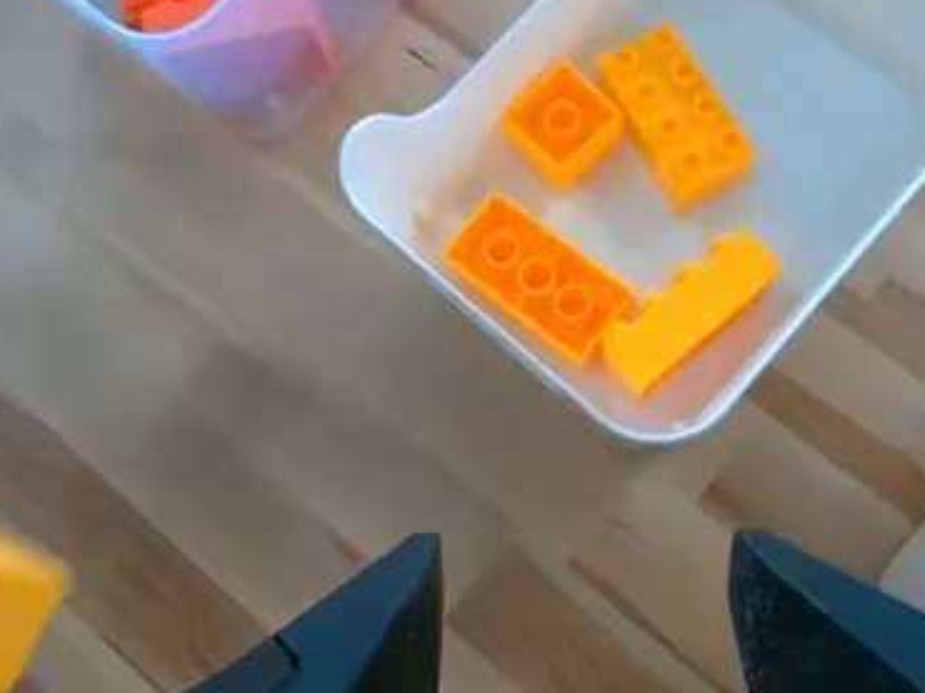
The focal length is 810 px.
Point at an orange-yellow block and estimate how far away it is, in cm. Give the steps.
Pixel: (566, 298)
Opposite edges: (465, 223), (605, 328)
Size in the image = √((605 - 465)² + (328 - 223)²) = 175 px
Physical size ≈ 6.4 cm
Distance = focal length × physical size / size in the image = 810 × 6.4 / 175 = 29.6 cm
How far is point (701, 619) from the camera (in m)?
0.292
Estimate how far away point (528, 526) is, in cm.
30.3
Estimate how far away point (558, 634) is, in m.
0.295
